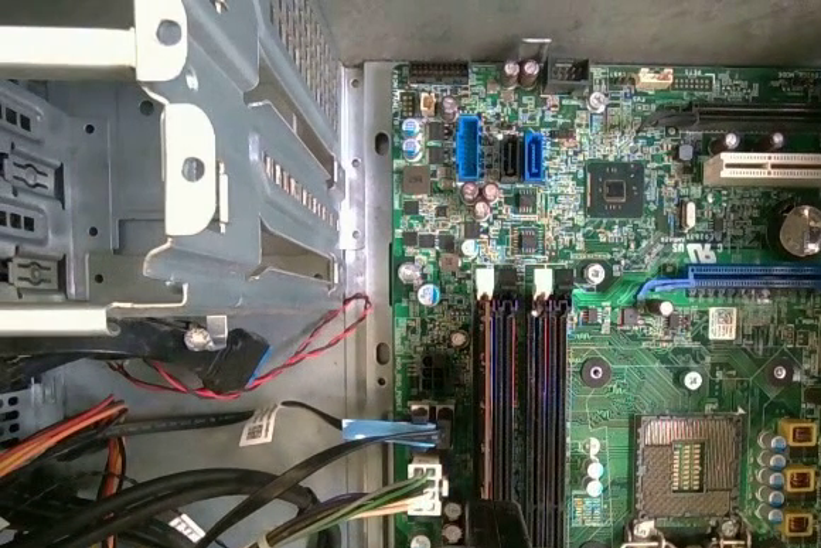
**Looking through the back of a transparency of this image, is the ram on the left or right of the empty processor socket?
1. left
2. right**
2.

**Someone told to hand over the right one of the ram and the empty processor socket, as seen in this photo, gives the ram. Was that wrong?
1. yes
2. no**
1.

